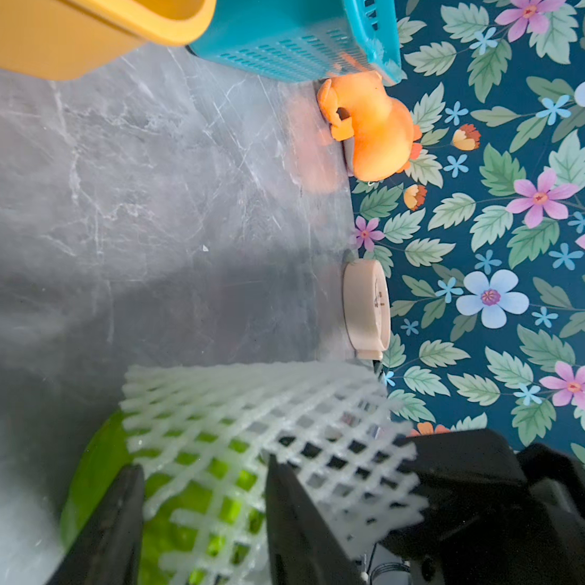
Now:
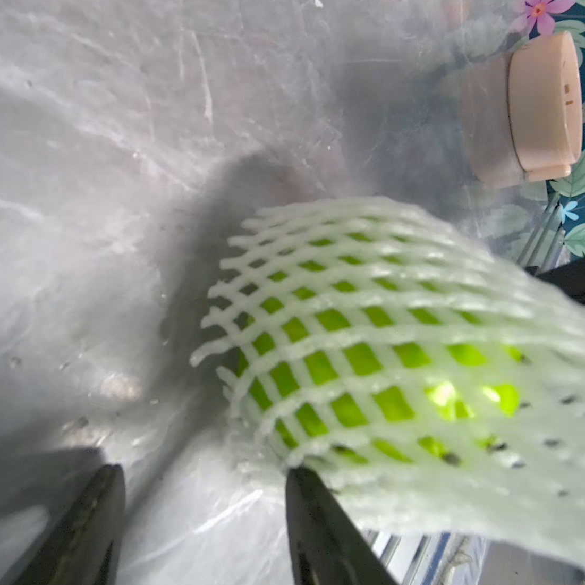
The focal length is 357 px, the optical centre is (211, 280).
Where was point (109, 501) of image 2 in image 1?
on the gripper
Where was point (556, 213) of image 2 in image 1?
[380, 378]
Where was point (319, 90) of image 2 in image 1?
[199, 310]
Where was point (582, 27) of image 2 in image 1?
[389, 253]
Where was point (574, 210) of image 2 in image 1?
[392, 378]
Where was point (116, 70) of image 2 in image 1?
[42, 316]
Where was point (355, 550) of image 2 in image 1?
on the gripper
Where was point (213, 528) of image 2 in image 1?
out of view
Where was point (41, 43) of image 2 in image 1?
out of view
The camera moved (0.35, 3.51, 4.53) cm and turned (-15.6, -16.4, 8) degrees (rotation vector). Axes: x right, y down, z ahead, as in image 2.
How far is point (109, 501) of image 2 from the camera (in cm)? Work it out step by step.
Match in image 1: it moves with the camera, so can't triangulate
Estimated depth ≈ 7.8 cm
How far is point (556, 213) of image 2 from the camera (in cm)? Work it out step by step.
Match in image 1: (380, 378)
Lens distortion: small, but non-square pixels can throw off triangulation
Estimated depth ≈ 50.8 cm
